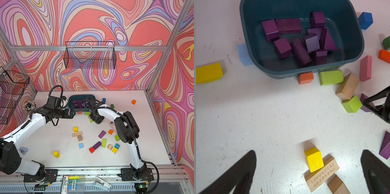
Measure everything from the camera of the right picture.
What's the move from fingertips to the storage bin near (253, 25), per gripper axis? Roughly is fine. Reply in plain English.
Your fingertips get to the storage bin near (253, 25) if you move the hand 120 mm left, 109 mm up and 216 mm forward.
